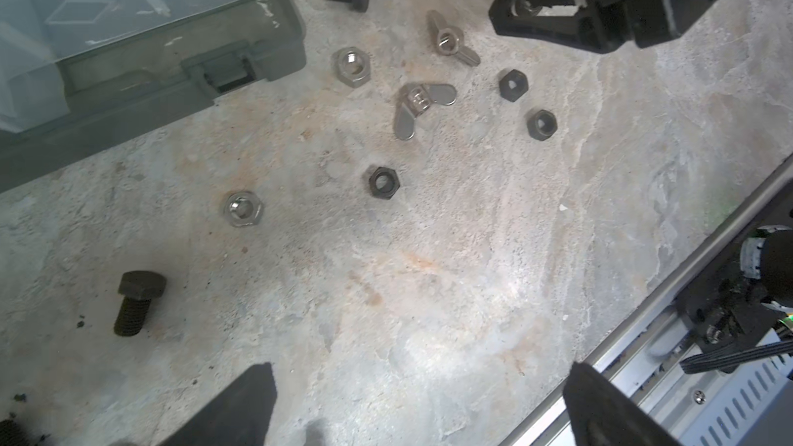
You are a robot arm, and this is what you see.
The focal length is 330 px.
Which of the black screw seen at (142,287) or the black hex nut seen at (514,83) would a right-to-left scan of the image pass over first? The black hex nut
Scanning this photo from top to bottom, which of the black hex nut seen at (514,83) or the black screw seen at (142,287) do you reach last? The black screw
Would pushing the silver nut seen at (244,205) toward the gripper mean moving it rightward in the camera's view? Yes
Measuring distance in pixels from the image's bottom edge, which of the silver nut seen at (244,205) or the black hex nut seen at (514,83) is farther? The black hex nut
Scanning the picture right to left like Arabic text, which would you reach first, the silver nut seen at (244,205) or the black hex nut seen at (514,83)? The black hex nut
If the robot kept only the right half of the image, would the black screw seen at (142,287) still be visible? No
